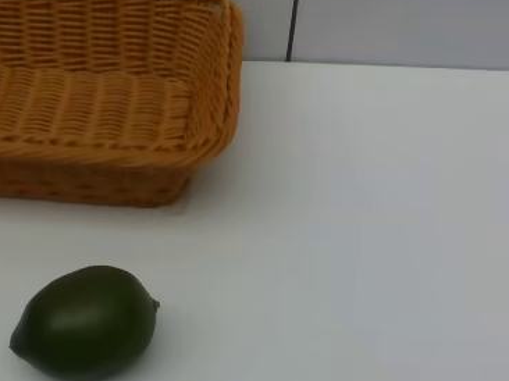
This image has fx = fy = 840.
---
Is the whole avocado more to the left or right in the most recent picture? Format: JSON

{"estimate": "left"}

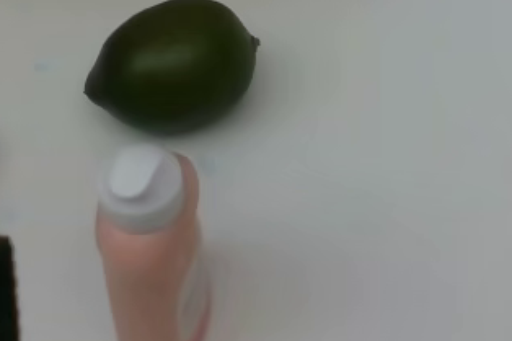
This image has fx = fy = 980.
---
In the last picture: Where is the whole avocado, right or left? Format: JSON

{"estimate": "left"}

